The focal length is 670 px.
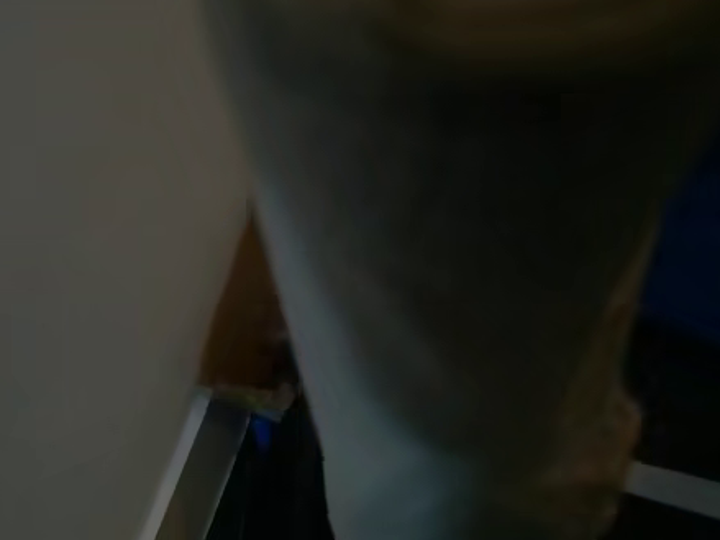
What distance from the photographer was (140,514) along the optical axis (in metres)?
0.63

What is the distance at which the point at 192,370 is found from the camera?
26.07 inches

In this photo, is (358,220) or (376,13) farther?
(376,13)

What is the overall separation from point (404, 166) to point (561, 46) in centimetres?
2.1

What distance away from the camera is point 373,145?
7.6cm

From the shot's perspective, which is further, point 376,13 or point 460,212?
point 376,13

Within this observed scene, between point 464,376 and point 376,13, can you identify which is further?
point 376,13

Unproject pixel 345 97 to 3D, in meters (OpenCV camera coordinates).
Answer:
(-0.002, -0.020, 0.079)

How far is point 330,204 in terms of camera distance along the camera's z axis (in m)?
0.06

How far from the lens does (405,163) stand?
63 mm

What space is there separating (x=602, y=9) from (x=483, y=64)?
27 millimetres

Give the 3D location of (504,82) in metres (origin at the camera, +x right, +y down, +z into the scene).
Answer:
(0.015, -0.019, 0.069)

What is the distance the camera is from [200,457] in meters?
0.68

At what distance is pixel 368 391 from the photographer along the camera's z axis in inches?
2.21

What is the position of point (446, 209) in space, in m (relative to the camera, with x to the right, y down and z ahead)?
(0.007, -0.005, 0.055)

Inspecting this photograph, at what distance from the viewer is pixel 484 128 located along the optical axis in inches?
2.88

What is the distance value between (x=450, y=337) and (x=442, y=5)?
0.04m

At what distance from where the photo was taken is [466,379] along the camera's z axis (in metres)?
0.05

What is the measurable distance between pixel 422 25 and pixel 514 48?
13mm

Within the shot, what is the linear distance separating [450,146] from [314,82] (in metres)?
0.02

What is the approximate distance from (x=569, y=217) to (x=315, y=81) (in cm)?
4.0
